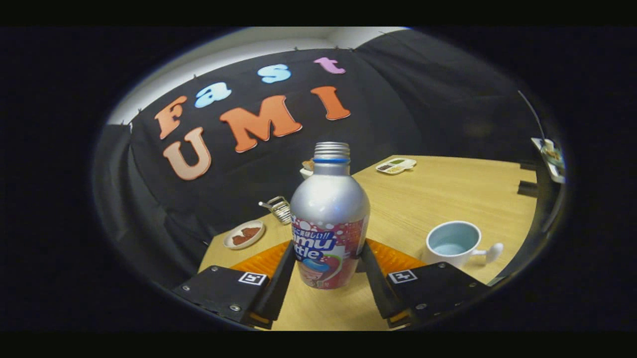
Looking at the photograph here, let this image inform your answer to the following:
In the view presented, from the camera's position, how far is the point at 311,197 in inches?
4.29

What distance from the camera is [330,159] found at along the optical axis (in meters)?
0.11

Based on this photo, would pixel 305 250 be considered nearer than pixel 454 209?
Yes

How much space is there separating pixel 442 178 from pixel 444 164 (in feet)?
0.34

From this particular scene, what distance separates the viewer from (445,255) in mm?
129

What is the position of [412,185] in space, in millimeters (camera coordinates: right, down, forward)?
(266, -1, 429)

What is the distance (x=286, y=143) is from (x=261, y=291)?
0.72 m

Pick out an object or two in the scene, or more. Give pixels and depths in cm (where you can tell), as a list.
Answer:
- white cup (455, 243)
- metal wire holder (278, 209)
- bowl (307, 169)
- orange ribbed coaster (266, 258): 10.4 cm
- wooden table (448, 194): 31.1 cm
- small plate (244, 234): 56.5 cm

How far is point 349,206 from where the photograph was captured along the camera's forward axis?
106 millimetres

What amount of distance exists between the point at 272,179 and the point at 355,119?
52.4 centimetres

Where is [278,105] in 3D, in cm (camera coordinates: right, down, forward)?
(-19.9, -42.4, 65.1)

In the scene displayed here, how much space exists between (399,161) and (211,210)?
0.93 metres

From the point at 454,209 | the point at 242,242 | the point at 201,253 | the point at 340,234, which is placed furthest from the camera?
the point at 201,253

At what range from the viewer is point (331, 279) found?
0.12 m

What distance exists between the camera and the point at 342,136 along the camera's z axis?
2.449 feet

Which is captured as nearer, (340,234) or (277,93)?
(340,234)

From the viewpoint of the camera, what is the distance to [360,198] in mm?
112

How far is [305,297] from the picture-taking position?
0.750ft
